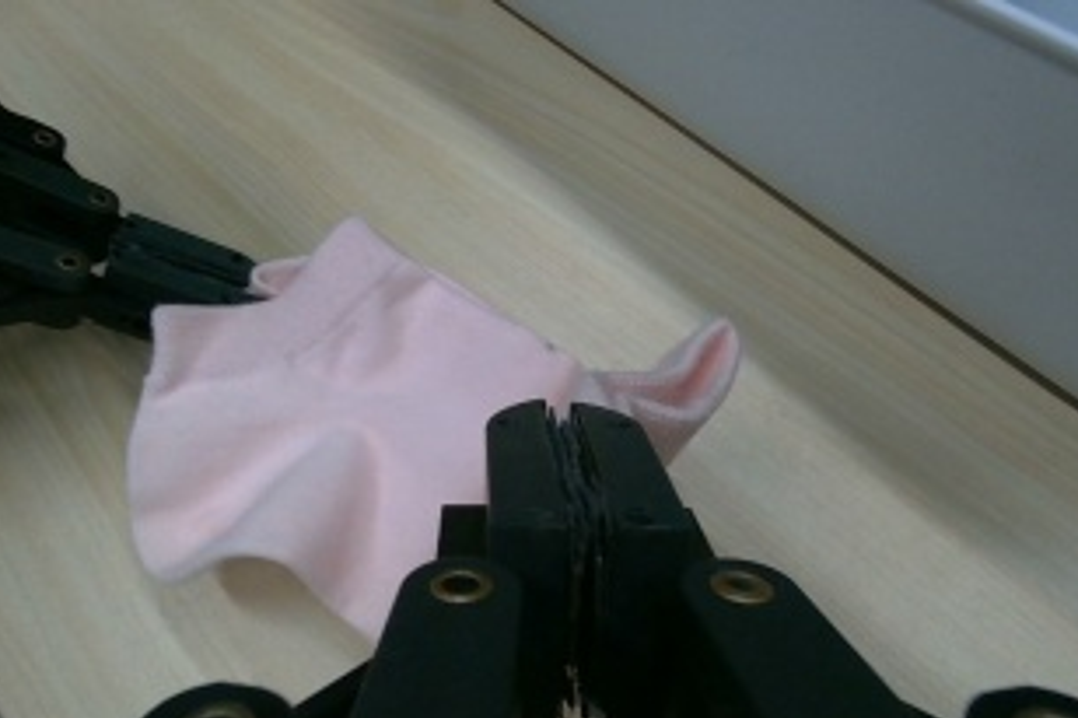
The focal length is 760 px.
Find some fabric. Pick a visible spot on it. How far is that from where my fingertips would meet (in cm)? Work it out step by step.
Where the fingertips would meet: pixel (552, 464), depth ≈ 11.2 cm
Fabric: pixel (330, 422), depth ≈ 18.0 cm
Ahead = object depth − fingertip depth = 18.0 − 11.2 = 6.8 cm
Right of the fingertips ≈ -4.7 cm
Down from the fingertips ≈ -0.6 cm
Straight-line distance = √(ahead² + right² + down²) = √(6.8² + (-4.7)² + (-0.6)²) = 8.3 cm
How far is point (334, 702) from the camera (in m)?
0.063
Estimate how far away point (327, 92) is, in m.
0.258
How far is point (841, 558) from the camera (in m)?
0.170
